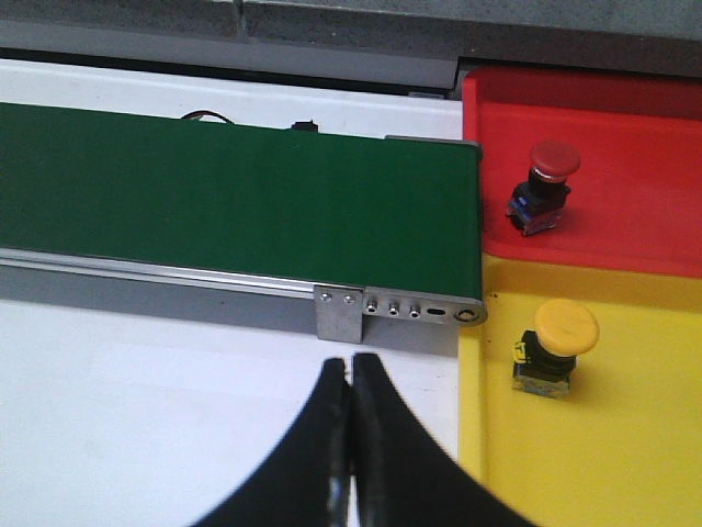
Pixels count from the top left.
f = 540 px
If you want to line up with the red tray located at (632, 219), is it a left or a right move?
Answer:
right
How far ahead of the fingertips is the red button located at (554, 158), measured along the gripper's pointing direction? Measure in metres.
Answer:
0.315
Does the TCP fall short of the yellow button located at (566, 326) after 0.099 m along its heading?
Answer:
Yes.
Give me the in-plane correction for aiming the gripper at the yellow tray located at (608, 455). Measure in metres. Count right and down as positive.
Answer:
(0.163, 0.175)
